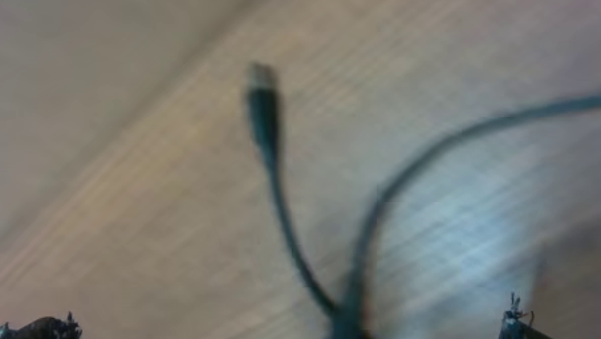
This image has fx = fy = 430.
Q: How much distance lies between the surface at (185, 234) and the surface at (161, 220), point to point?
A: 0.019 m
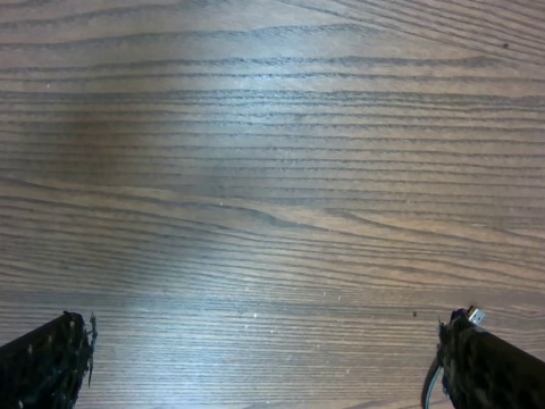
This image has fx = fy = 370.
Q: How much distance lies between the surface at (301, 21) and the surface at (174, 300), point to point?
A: 0.196 m
